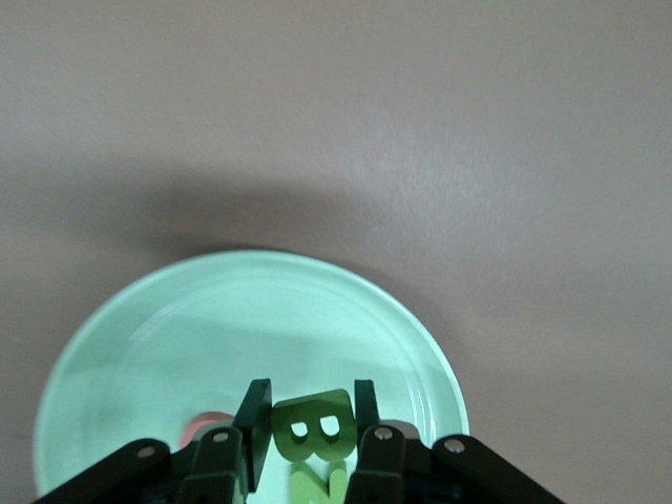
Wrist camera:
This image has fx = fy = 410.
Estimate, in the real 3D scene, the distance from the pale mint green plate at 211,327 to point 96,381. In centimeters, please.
around 5.8 cm
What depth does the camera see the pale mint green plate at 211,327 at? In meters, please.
around 0.196 m
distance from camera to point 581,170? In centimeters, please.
around 20.1 cm
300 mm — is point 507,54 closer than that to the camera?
yes
